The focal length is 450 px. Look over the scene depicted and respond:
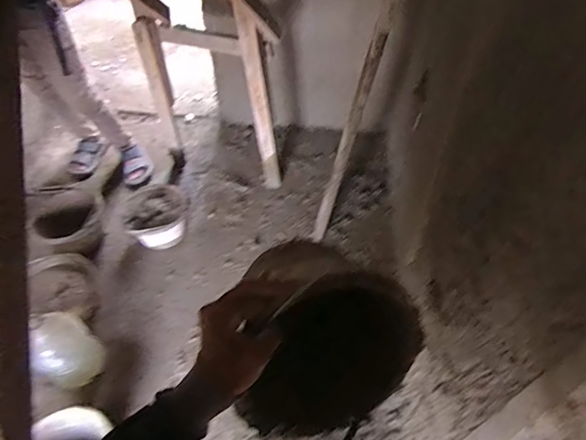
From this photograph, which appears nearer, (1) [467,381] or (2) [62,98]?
(1) [467,381]

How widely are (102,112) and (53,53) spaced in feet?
0.87

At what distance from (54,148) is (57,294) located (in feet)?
2.58

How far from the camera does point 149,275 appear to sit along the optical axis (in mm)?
1677

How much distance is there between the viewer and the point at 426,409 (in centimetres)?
114.6

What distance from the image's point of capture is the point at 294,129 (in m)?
2.08

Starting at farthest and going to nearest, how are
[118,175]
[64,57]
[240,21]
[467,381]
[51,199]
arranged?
[118,175], [51,199], [64,57], [240,21], [467,381]

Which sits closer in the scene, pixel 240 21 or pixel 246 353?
pixel 246 353

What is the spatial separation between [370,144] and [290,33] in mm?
596

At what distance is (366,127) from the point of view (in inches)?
82.50

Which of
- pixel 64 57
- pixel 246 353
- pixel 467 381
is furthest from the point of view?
pixel 64 57

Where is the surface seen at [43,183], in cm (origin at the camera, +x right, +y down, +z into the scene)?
(-103.5, -15.1, 197.3)

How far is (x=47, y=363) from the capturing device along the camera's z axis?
4.229 feet

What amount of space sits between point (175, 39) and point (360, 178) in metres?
0.92

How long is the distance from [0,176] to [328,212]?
1.20 m

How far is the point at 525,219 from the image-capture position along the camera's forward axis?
2.230 ft

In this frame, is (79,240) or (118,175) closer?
(79,240)

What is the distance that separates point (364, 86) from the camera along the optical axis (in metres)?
1.24

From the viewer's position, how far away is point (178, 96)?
225.3 centimetres

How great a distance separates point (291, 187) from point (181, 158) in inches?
19.92

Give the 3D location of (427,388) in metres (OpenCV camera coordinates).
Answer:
(0.346, 0.430, 1.138)

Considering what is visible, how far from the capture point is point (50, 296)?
1.50 m

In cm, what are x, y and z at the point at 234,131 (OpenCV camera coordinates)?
(-26.6, -41.1, 213.3)
